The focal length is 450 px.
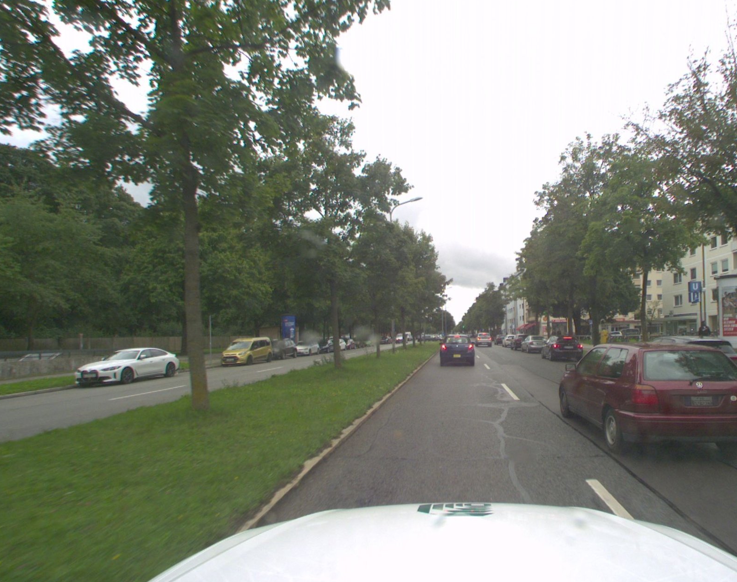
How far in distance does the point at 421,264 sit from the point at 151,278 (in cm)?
2087

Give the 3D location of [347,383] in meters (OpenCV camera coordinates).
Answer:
(-0.48, 2.45, 12.05)

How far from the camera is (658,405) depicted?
4.16 m

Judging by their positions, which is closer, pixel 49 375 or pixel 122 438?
pixel 122 438

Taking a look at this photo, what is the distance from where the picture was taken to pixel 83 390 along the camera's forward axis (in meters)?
18.7

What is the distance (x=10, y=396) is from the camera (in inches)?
706

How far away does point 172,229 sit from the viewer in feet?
27.9

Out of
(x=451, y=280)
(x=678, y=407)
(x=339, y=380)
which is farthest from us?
(x=451, y=280)

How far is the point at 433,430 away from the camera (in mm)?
6949

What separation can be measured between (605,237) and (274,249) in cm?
1312

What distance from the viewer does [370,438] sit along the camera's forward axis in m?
6.60

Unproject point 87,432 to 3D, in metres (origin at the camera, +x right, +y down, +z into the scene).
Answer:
(-4.00, 2.08, 7.24)

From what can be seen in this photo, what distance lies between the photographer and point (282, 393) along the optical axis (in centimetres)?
1063

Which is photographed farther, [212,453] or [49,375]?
[49,375]

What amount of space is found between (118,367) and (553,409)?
1812cm

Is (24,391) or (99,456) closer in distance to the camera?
(99,456)

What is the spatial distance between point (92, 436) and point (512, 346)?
1555 inches

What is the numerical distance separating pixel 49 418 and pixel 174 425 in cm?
522

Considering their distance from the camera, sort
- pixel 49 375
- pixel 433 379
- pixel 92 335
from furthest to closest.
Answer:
pixel 92 335, pixel 49 375, pixel 433 379

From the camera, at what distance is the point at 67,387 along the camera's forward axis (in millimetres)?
20159

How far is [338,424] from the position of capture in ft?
22.2

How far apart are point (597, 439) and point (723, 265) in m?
51.4

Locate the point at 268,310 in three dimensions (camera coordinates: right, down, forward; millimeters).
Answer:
(-10910, 2333, 54527)
